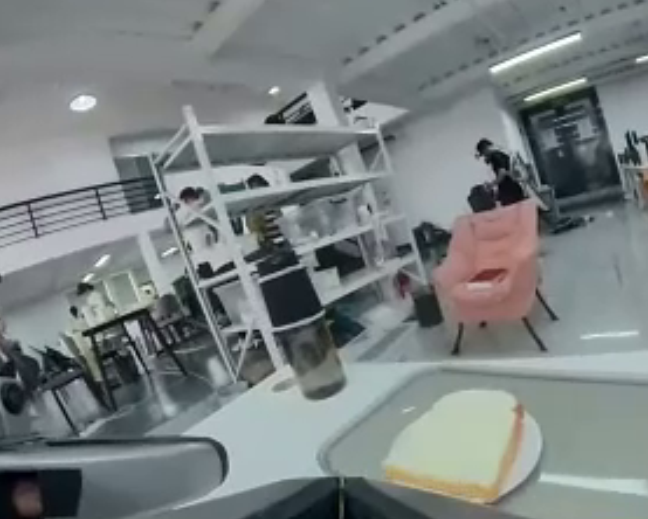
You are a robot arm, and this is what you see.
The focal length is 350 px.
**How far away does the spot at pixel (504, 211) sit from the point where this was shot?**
7.8 feet

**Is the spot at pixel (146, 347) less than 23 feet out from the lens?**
yes

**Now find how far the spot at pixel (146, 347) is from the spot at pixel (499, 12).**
20.0 feet

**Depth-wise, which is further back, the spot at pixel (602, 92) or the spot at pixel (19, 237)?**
the spot at pixel (19, 237)

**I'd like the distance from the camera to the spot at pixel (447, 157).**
18.3 feet

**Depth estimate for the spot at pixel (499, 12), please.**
11.2 feet

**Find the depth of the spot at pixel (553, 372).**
1.3 feet

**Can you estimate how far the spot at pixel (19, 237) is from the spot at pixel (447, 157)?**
27.7 feet

